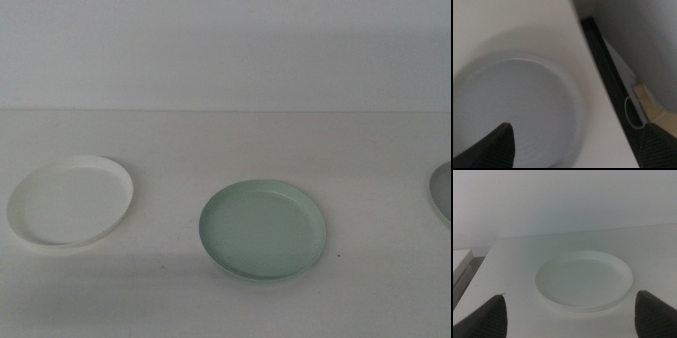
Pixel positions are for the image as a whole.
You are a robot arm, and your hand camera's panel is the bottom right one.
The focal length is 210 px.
Q: The white bowl near (584, 278), left of the hand or right of it?
A: right
Q: For this image, determine the depth of the white bowl near (584, 278).
A: about 16.4 inches
